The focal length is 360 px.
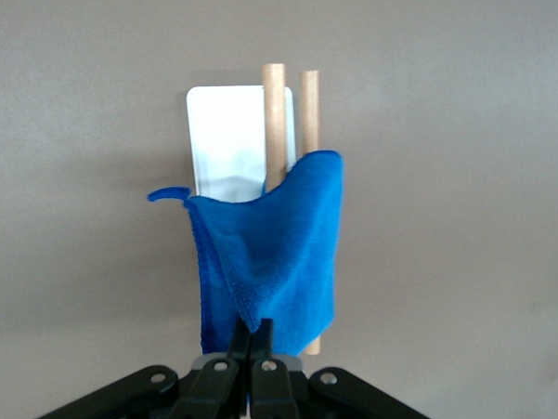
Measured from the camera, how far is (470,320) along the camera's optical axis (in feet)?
1.84

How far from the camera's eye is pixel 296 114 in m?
0.39

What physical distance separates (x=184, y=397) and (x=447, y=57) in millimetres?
496

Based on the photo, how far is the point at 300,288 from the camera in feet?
0.57

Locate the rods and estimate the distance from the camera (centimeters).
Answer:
(273, 112), 23.7 centimeters

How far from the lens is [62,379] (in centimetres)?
34.1

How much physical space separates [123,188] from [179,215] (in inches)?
2.30

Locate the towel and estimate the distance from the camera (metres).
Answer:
[273, 260], 0.169 metres

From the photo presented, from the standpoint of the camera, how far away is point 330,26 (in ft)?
1.27

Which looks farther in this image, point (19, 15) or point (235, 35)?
point (235, 35)

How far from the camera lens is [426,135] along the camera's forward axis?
0.46 meters

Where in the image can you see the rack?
[222, 140]

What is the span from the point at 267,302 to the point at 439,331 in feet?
1.57

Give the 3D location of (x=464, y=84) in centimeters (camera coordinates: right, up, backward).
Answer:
(24.4, 16.4, -47.4)

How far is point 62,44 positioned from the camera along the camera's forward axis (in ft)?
0.98

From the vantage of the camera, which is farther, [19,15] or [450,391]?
[450,391]

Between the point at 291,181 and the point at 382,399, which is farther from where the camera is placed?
the point at 291,181

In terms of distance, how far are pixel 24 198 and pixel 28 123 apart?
64 millimetres

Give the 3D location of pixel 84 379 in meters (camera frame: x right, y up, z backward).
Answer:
(-0.194, -0.169, -0.349)

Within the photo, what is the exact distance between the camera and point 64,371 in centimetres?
34.1
